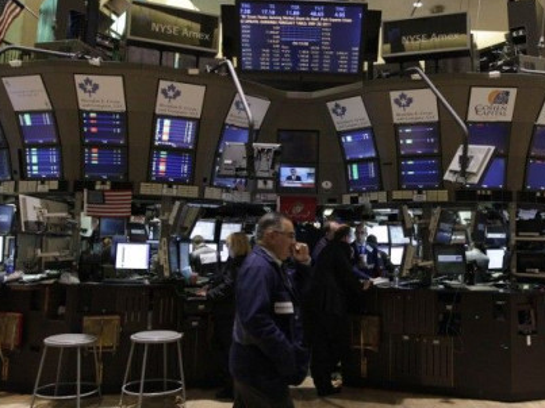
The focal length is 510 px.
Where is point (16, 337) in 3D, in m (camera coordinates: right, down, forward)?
(-2.36, 1.24, 4.84)

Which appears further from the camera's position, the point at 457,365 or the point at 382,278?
the point at 382,278

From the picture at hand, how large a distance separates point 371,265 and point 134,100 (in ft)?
12.2

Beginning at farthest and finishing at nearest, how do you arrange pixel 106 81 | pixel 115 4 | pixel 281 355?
pixel 115 4 > pixel 106 81 > pixel 281 355

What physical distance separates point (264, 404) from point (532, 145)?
530cm

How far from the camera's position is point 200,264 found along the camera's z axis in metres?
6.19

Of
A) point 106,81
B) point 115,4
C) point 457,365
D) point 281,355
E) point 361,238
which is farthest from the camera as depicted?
point 115,4

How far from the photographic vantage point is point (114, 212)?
5702mm

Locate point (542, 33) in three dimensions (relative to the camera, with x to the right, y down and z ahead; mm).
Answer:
(3687, -2323, 6939)

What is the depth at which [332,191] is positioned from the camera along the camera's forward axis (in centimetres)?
698

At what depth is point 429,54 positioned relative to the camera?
6.48 metres

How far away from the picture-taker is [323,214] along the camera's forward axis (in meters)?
7.22

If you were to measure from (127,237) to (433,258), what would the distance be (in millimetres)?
3559

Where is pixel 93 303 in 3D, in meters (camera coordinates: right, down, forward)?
(-1.68, 0.94, 4.91)

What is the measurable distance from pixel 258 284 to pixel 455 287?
10.7ft

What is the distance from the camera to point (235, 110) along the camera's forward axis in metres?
6.31

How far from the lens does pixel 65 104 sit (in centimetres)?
590

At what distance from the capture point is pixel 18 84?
5.88 m

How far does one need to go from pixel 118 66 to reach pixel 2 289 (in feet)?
8.60

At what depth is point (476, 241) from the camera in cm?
662

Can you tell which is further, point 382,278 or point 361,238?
point 361,238

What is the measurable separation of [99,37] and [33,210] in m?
2.60
